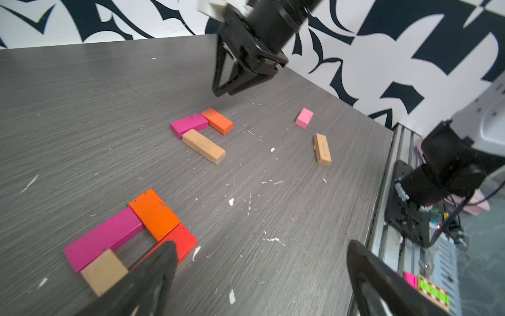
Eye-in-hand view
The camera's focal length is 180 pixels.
Operator: Should you shift left or right to be lined up with the magenta block at (118,229)?
A) left
B) right
Robot: A
Operator: Follow the gripper's pointing line: does it get within 0.05 m of the tan block at (193,138)?
A) No
B) Yes
Robot: A
Operator: Current distance from fingertips to the orange block at (160,221)?
A) 0.162 m
B) 0.655 m
C) 0.326 m
Robot: A
Operator: How far does the hand have to reach forward to get level with the tan block at (193,138)?
A) 0.022 m
B) 0.102 m
C) 0.048 m
D) 0.216 m
Robot: D
Operator: What's the along-axis gap between the gripper tips and the magenta block at (118,229)?
A) 0.073 m
B) 0.020 m
C) 0.010 m
D) 0.038 m
Robot: A
